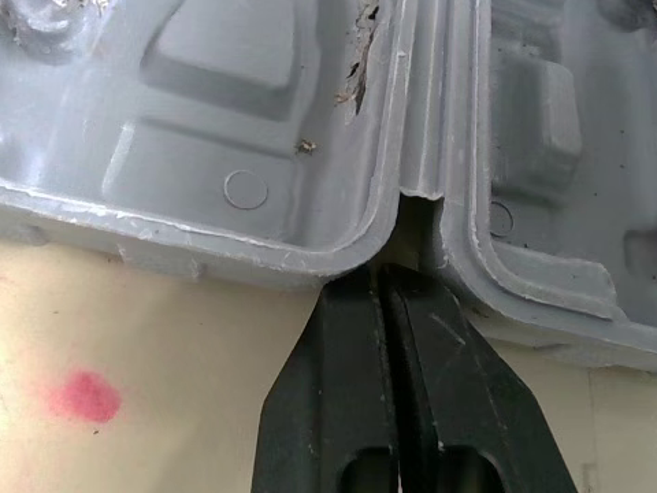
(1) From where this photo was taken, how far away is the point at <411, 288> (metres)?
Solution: Approximately 0.082m.
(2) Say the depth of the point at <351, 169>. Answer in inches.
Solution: The point at <351, 169> sits about 3.6in away.
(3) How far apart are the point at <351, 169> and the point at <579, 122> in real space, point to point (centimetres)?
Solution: Straight line: 6.6cm.
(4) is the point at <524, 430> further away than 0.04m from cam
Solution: yes
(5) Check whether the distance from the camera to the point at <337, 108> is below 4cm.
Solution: no
